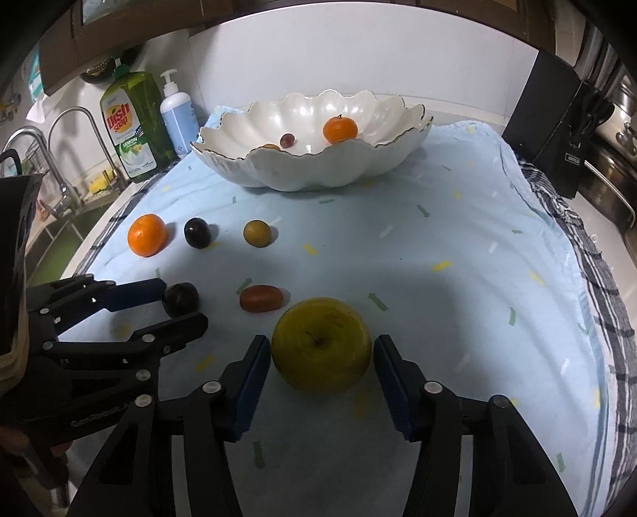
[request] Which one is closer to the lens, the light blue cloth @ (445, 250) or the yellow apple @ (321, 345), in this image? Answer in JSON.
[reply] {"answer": "yellow apple"}
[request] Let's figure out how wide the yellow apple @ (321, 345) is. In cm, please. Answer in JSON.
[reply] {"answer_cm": 4.4}
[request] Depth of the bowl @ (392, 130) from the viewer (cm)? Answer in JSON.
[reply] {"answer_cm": 27.5}
